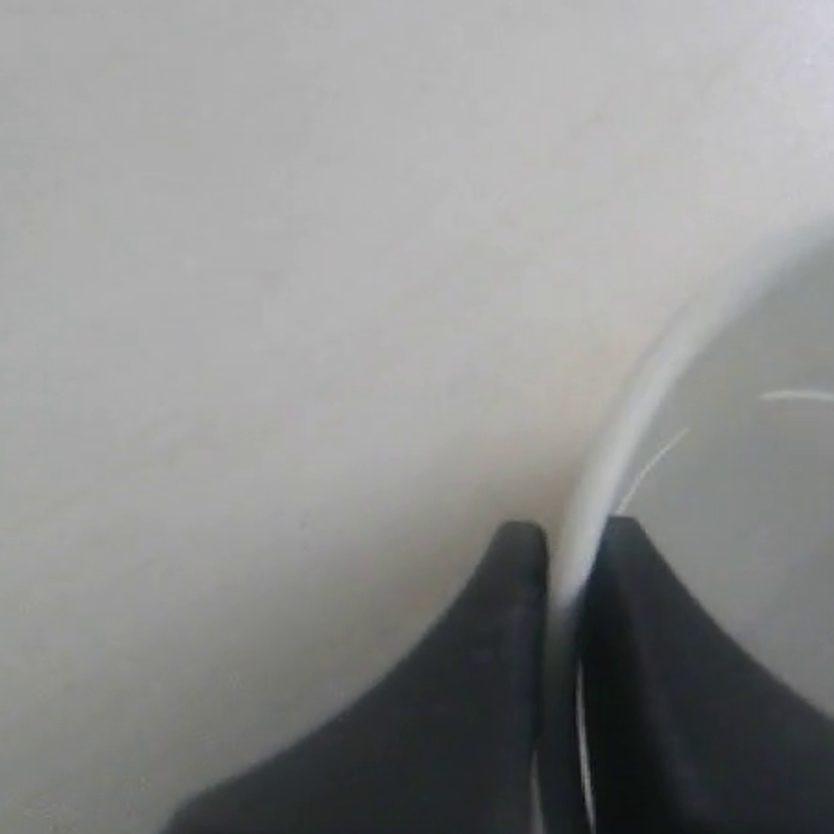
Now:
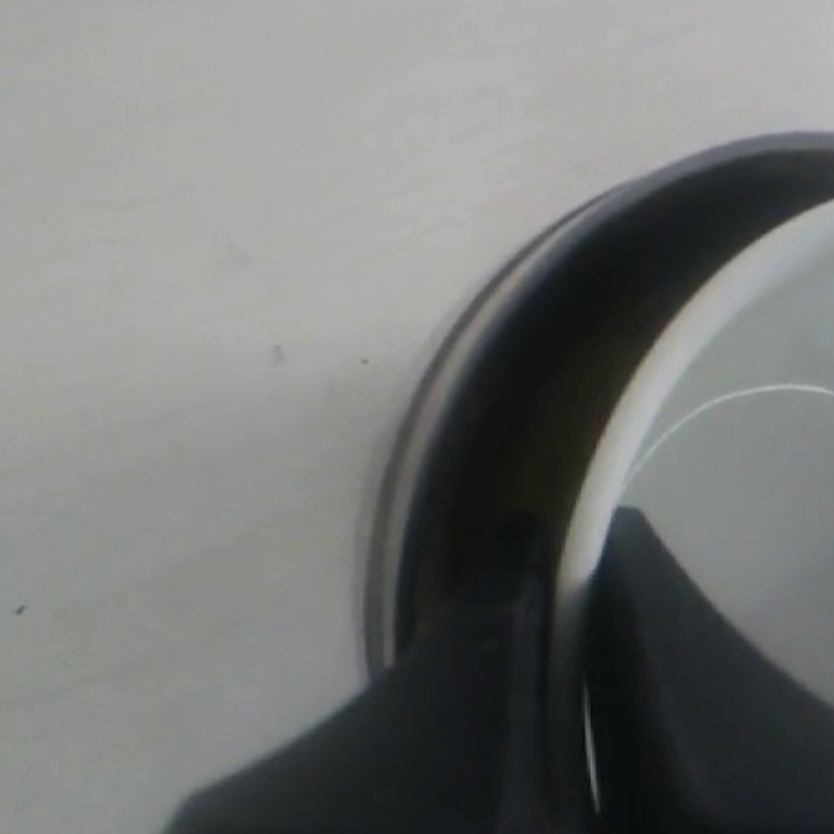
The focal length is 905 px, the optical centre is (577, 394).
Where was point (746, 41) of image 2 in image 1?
out of view
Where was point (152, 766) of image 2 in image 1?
out of view
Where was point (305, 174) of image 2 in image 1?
out of view
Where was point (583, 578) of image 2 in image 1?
moved
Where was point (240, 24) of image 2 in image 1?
out of view
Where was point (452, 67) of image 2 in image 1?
out of view
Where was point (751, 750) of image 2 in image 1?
on the gripper
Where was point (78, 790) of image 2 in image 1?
out of view
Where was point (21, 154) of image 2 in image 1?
out of view
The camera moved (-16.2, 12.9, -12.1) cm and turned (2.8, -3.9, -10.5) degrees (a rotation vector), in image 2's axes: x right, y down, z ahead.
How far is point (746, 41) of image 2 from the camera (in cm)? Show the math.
Match in image 1: out of view, so can't triangulate
Depth by eye ~ 23.1 cm
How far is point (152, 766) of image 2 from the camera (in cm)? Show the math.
Match in image 1: out of view, so can't triangulate
Depth by eye ~ 17.6 cm
